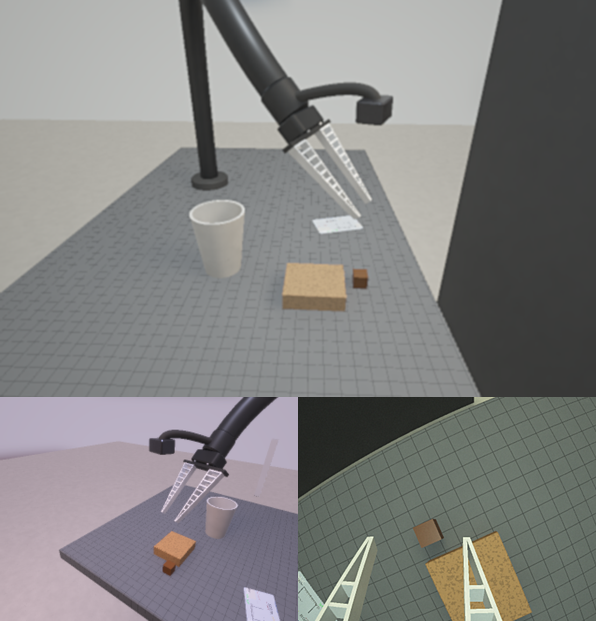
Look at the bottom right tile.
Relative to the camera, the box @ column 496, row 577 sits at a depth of 9 in.
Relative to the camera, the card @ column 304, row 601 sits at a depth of 10 in.
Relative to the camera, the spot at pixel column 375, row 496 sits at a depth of 10 in.
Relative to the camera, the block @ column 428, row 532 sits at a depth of 9 in.
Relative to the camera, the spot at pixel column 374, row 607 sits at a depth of 10 in.
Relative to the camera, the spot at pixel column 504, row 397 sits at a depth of 10 in.
